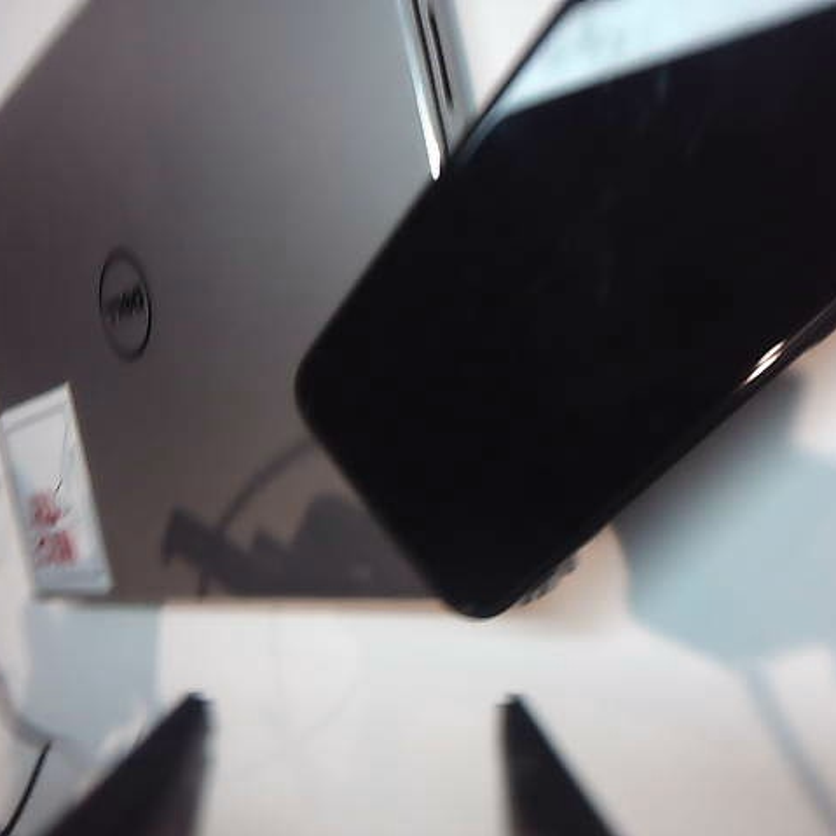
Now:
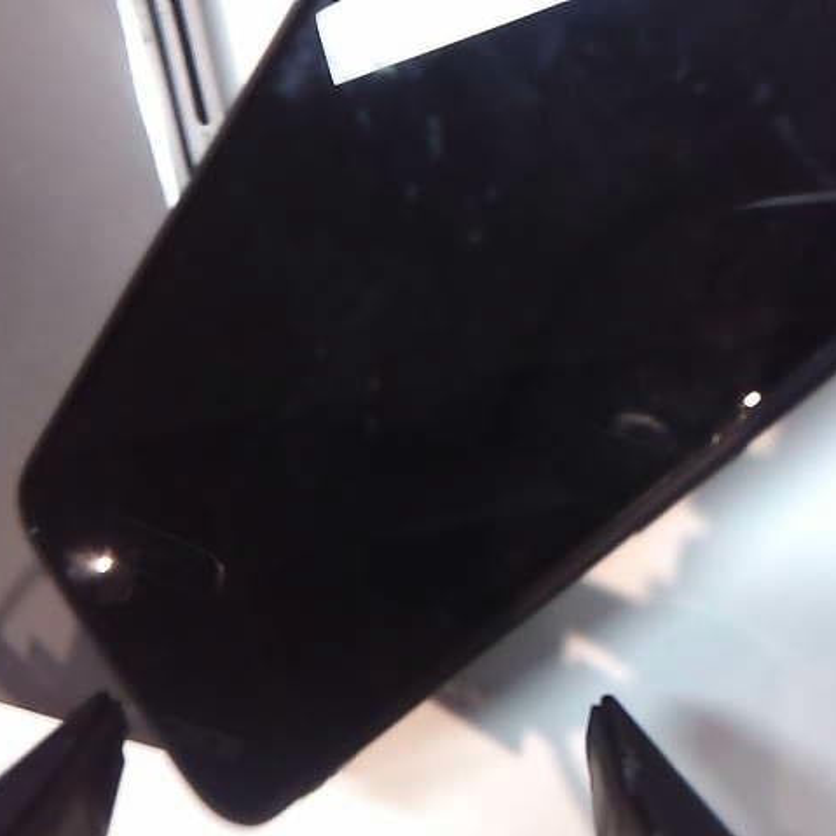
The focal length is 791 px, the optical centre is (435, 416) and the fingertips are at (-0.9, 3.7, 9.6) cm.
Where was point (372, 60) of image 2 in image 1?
[619, 54]
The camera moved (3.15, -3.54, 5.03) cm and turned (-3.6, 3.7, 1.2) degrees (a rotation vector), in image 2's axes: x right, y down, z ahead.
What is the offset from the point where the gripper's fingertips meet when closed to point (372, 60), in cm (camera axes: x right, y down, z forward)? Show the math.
In image 1: (619, 54)
Lens distortion: small
With the camera's turn undone = (619, 54) rotated by (3.6, -3.7, -1.2) degrees = (563, -6)
Parallax in x = 563 − 372 = 191 px
Pixels from centre = 563 − 435 = 128 px
Depth = (focal length × move right − pixels from centre × move ahead) ÷ parallax = (791 × 3.15 − 128 × 5.03) ÷ 191 = (2491.65 − 643.84) ÷ 191 = 1847.81 ÷ 191 = 9.7 cm
Right of the camera = (x − centre x) × depth ÷ focal length = (372 − 435) × 9.7 ÷ 791 = -0.8 cm
Down from the camera = (y − centre y) × depth ÷ focal length = (60 − 416) × 9.7 ÷ 791 = -4.4 cm
Offset = (right, down, depth) − fingertips = (-0.8, -4.4, 9.7) − (-0.9, 3.7, 9.6) = (0.1, -8.1, 0.1) cm
Between the fingers? no
